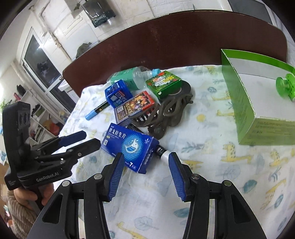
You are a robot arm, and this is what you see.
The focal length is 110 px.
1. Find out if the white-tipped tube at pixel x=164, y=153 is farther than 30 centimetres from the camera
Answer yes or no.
No.
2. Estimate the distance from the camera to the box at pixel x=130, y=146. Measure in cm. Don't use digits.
Sixteen centimetres.
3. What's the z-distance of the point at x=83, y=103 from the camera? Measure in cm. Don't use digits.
Forty-one centimetres.
